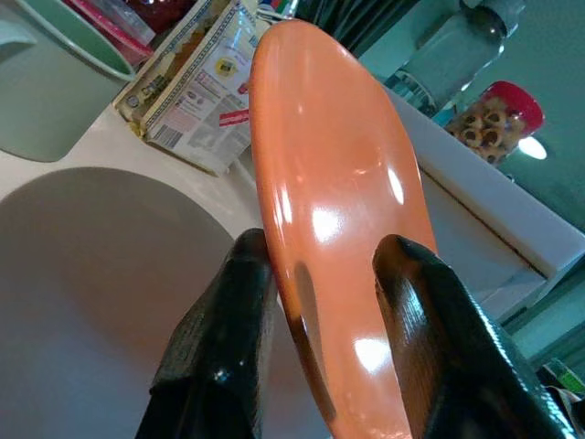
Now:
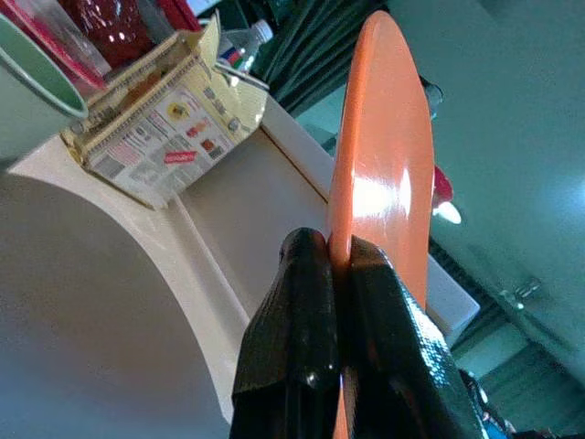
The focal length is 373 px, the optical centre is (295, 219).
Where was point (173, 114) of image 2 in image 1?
[221, 72]
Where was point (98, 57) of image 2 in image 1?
[141, 24]
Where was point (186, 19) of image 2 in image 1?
out of view
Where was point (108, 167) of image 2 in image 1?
[166, 137]
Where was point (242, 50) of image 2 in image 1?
out of view
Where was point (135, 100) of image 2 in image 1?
[183, 63]
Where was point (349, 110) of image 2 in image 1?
moved
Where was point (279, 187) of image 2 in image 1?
hidden
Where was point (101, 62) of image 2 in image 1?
[145, 29]
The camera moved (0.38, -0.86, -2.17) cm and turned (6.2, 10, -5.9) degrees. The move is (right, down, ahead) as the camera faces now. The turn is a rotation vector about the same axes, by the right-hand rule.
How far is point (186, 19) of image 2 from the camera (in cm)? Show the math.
Same point in image 1: out of view, so can't triangulate
Depth ≈ 47.2 cm
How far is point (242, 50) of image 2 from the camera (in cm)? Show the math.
Same point in image 1: out of view, so can't triangulate
Depth ≈ 52.8 cm
